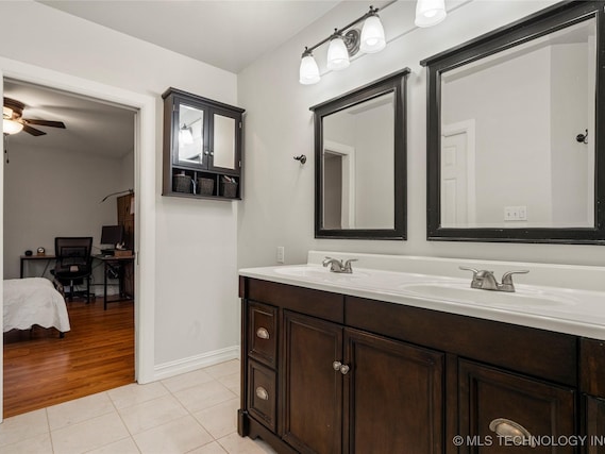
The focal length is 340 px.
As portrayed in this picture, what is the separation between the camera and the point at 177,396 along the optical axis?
2325 mm

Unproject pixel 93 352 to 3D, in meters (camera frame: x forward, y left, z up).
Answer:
(3.21, 1.98, -1.19)

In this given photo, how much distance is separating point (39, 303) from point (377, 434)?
3.82 meters

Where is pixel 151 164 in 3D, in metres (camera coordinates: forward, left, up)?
(2.58, 1.15, 0.48)

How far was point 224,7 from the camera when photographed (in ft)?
7.12

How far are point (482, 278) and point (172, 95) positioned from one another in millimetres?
2382

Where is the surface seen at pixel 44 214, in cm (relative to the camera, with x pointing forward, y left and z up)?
(593, 450, 22)

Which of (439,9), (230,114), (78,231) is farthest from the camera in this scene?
(78,231)

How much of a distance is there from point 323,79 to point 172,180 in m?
1.33

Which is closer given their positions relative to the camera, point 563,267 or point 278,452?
point 563,267

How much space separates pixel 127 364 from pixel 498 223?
3.03 metres

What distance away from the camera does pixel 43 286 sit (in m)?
3.64

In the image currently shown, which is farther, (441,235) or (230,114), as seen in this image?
(230,114)

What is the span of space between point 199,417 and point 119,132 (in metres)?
4.42

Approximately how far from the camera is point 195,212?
2810 millimetres

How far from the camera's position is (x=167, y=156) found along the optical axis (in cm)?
254

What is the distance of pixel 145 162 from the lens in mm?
2559

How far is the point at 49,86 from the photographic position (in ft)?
7.18

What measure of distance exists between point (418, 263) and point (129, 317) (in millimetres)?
4262

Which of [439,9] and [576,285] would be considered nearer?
[576,285]

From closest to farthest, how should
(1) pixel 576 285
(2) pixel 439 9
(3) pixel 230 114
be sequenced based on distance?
(1) pixel 576 285 → (2) pixel 439 9 → (3) pixel 230 114

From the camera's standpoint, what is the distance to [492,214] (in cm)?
146

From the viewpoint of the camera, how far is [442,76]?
1.62 metres
